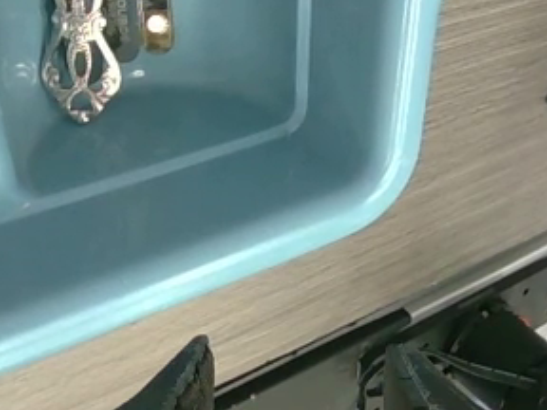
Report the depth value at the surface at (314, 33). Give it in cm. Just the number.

25

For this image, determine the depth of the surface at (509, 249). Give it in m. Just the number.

0.52

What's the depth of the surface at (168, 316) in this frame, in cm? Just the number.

36

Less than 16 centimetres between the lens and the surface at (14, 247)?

No.

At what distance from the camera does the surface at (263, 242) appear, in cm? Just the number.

24

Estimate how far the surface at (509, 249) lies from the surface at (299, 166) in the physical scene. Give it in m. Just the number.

0.31

